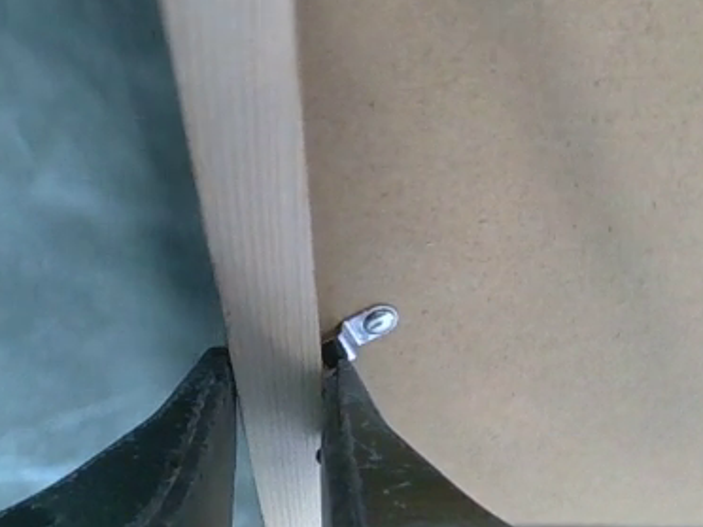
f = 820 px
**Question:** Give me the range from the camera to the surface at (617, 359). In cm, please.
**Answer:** ~18.2 cm.

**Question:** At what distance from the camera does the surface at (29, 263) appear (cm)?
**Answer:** ~13.3 cm.

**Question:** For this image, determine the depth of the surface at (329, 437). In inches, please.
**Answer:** ~4.6 in.

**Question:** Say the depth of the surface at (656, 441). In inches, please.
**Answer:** ~8.1 in.

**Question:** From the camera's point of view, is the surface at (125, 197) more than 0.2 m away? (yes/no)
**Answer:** No.

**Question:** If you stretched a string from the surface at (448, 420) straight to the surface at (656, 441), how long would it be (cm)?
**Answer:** ~6.2 cm.

